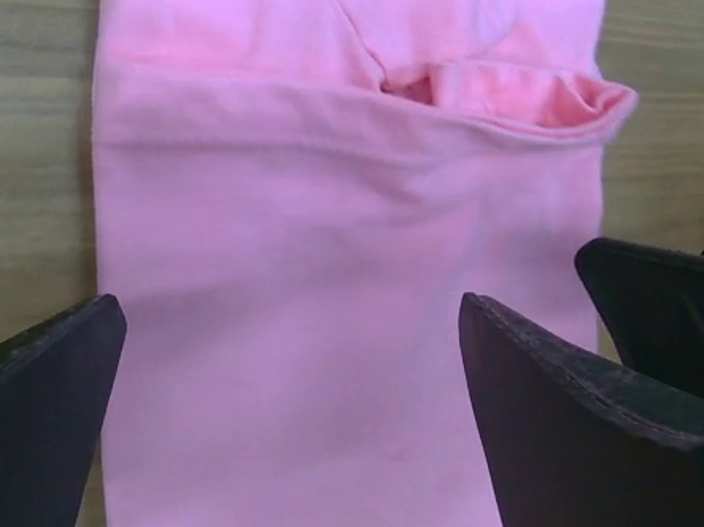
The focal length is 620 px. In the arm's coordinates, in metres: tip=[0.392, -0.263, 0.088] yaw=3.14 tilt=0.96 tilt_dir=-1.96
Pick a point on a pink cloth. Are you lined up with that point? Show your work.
Pink cloth: at (358, 115)
Where the gripper would land if lowered vertically: (200, 281)
Gap right in the picture ≈ 0.047 m
Gap up in the picture ≈ 0.055 m
Picture right, in the arm's axes = (cos(yaw), sin(yaw)) = (cos(3.14), sin(3.14)) = (-1.000, 0.002)
Picture up, in the arm's axes = (-sin(yaw), cos(yaw)) = (-0.002, -1.000)
Move = gap right × picture right + gap up × picture up = 0.047 × (-1.000, 0.002) + 0.055 × (-0.002, -1.000) = (-0.047, -0.055) m
New position = tip + move = (0.392, -0.263) + (-0.047, -0.055) = (0.345, -0.318) m
Length of the move = √((-0.047)² + (-0.055)²) = 0.072 m
Lined up (within 0.02 m)? 0.072 ≥ 0.02, so no
